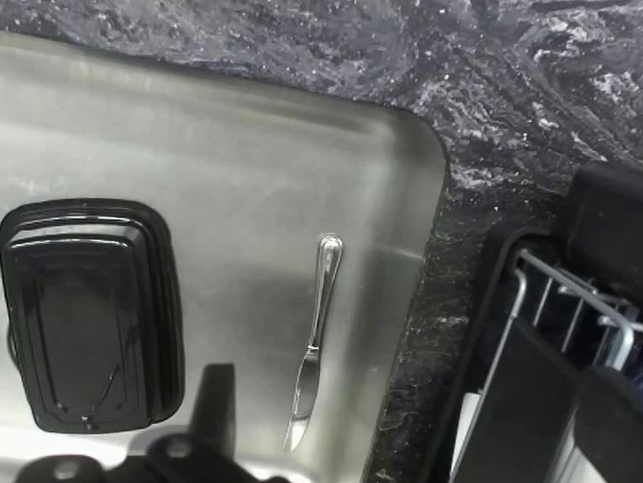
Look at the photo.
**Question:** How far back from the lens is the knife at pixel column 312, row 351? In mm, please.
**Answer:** I'd say 606 millimeters.

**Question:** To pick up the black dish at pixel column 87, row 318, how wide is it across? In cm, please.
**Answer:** Probably around 15 centimeters.

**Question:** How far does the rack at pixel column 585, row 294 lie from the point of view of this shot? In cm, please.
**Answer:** Maybe 29 centimeters.

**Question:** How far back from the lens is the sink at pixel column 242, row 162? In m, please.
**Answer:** It's 0.53 meters away.

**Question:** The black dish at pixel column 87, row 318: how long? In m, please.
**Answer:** Roughly 0.22 meters.

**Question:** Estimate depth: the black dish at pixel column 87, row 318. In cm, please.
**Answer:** The black dish at pixel column 87, row 318 sits about 55 centimeters away.

